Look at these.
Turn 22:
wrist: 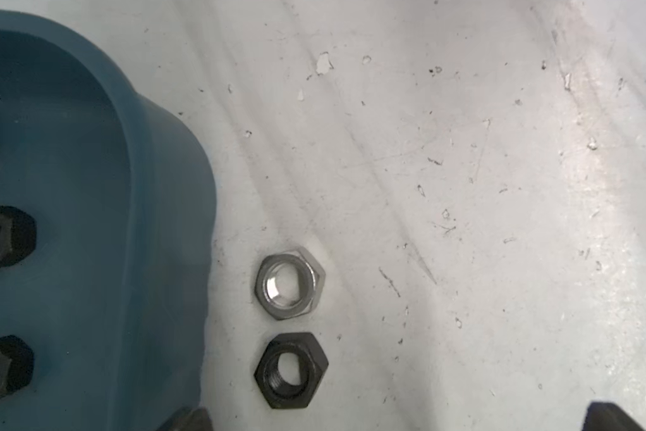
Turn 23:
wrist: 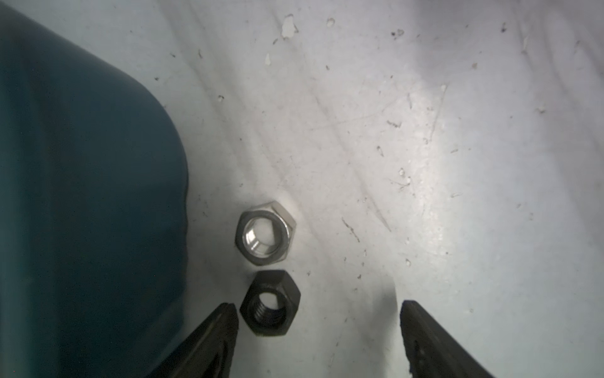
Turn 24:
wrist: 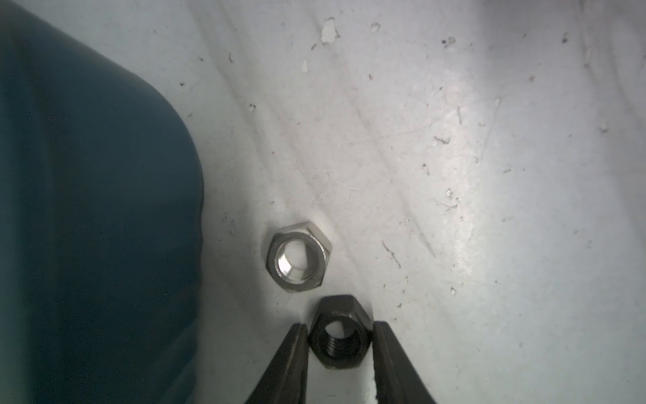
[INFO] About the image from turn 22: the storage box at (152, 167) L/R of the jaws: Left.
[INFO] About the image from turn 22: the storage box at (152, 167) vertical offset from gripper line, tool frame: Up: 4.1 cm.
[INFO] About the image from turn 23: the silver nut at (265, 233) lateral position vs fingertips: Left: 2.0 cm.
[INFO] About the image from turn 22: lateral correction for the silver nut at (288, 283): Left.
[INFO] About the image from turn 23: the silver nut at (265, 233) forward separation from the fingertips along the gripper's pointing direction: 1.5 cm.
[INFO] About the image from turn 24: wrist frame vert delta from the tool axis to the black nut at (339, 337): Down: 0.5 cm.
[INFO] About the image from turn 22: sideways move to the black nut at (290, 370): Left: 3.4 cm.
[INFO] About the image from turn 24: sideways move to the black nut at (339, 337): Right: 0.3 cm.
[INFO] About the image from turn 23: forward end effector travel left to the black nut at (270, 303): 0.5 cm.
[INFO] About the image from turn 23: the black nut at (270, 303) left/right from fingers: Left: 1.9 cm.
